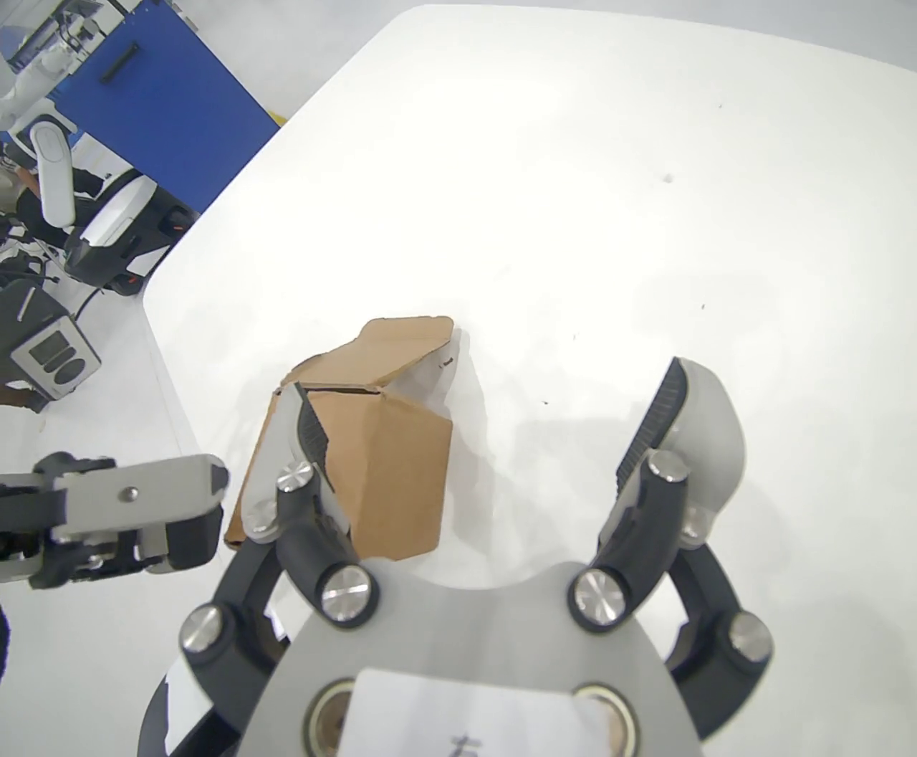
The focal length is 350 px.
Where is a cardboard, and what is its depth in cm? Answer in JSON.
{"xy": [387, 461], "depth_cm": 17.3}
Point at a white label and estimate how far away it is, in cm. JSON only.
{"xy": [396, 713], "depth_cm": 4.4}
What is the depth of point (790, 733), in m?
0.129
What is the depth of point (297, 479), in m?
0.082
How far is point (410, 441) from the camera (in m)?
0.189
